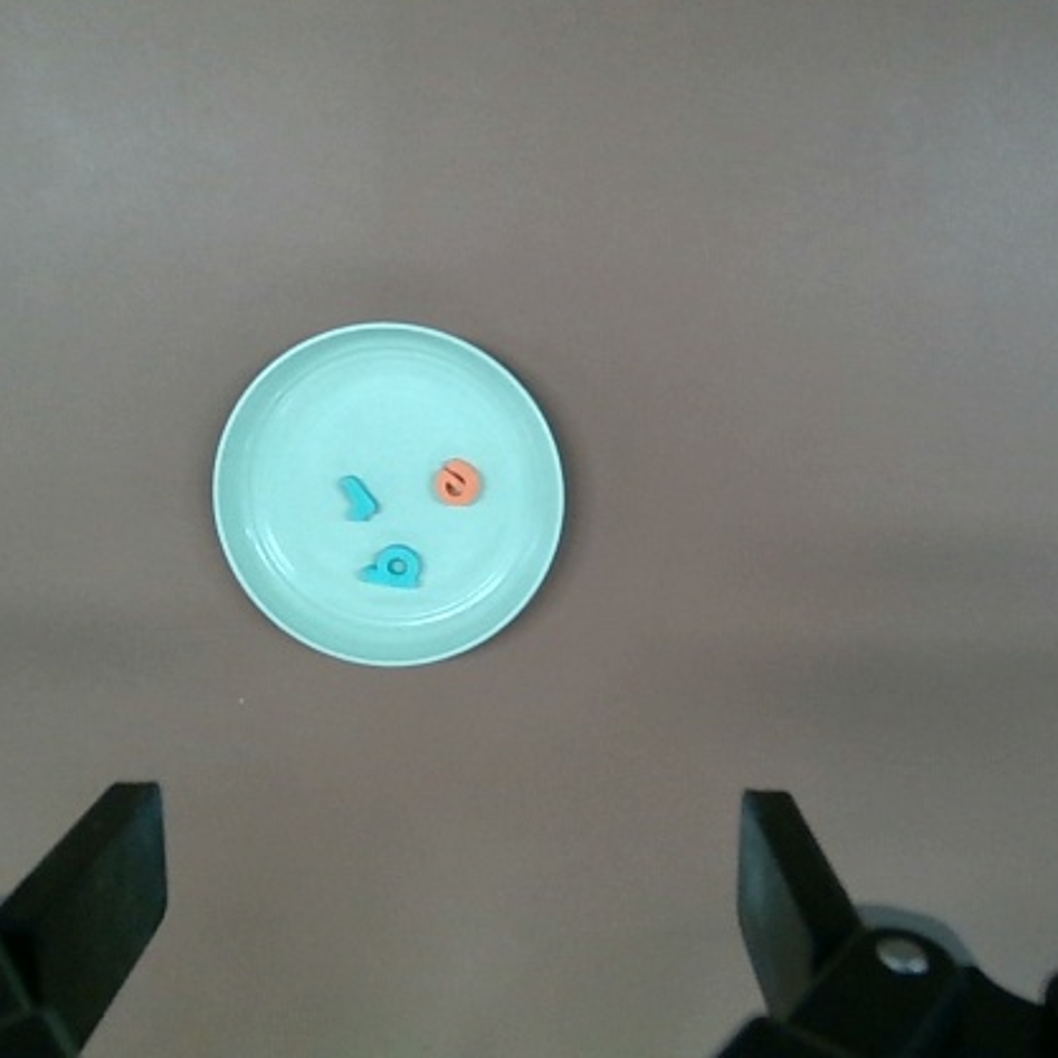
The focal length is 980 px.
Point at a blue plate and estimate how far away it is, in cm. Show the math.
Location: (375, 570)
Opposite edges: (213, 494), (563, 494)
Size in the image = 563 - 213 = 350 px
True size ≈ 19.9 cm
Distance from the camera = focal length · true size / size in the image = 980 · 19.9 / 350 = 55.7 cm
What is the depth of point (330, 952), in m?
0.630
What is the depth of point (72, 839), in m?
0.130
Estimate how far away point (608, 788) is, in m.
0.606
